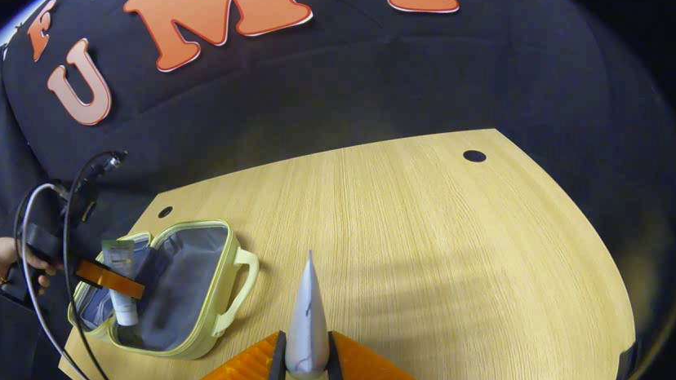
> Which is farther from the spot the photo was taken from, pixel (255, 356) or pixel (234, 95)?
Pixel (234, 95)
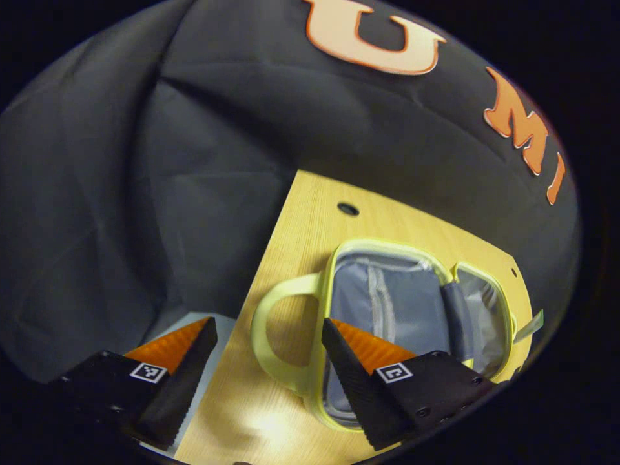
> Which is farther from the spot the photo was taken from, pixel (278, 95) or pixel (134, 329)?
Pixel (134, 329)
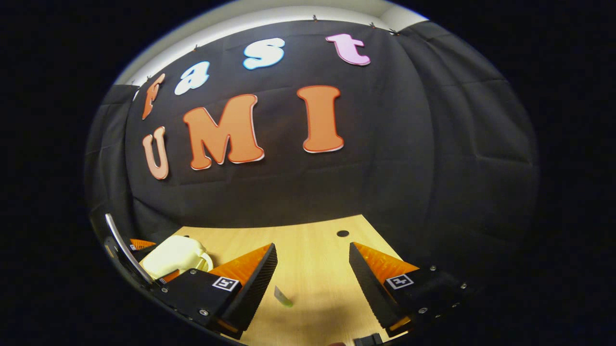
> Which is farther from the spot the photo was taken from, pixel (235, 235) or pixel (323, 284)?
Pixel (235, 235)
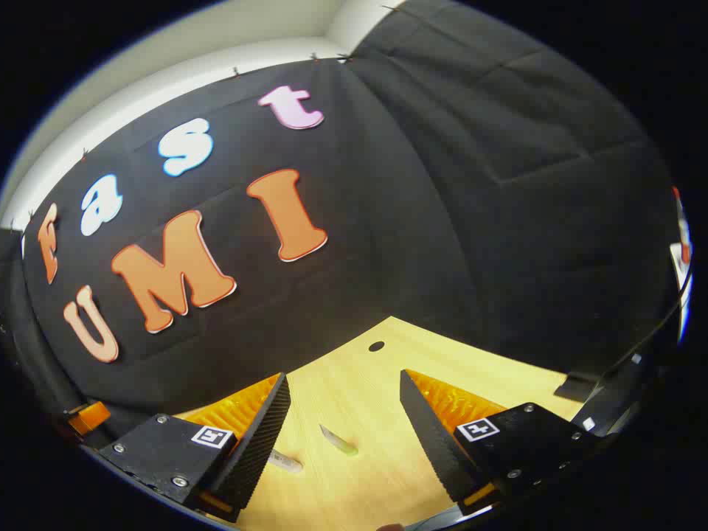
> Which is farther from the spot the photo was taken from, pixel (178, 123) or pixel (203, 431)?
Pixel (178, 123)
